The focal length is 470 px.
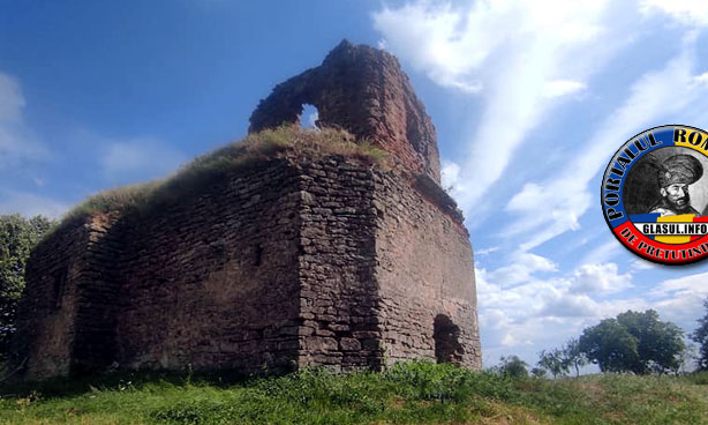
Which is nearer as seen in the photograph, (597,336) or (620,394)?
(620,394)

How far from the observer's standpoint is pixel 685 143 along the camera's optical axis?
6.06m

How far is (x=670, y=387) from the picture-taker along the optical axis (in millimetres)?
7839

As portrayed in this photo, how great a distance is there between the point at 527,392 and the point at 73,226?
10884 millimetres

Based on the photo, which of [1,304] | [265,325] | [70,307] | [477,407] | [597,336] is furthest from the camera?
[597,336]

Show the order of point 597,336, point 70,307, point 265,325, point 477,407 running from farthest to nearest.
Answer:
1. point 597,336
2. point 70,307
3. point 265,325
4. point 477,407

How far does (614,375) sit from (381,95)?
8.10m

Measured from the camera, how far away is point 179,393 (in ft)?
24.4

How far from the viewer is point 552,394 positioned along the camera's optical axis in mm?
7354

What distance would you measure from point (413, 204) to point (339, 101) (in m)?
3.48

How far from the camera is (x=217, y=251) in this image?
954cm

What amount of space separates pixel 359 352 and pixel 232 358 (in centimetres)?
235

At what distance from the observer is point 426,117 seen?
1459 cm

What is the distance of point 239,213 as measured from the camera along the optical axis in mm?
9465

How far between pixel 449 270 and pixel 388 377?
461 centimetres

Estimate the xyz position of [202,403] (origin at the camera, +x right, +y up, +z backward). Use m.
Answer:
(-2.11, -2.65, -6.50)

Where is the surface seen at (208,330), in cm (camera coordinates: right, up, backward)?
(-281, -227, -901)

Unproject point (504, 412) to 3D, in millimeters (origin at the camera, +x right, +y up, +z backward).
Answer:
(2016, -2683, -6264)

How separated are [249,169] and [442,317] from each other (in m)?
5.44

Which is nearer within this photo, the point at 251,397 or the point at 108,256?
the point at 251,397

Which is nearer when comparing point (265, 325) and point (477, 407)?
point (477, 407)

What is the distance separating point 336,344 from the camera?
7987mm

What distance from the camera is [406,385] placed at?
23.6 feet
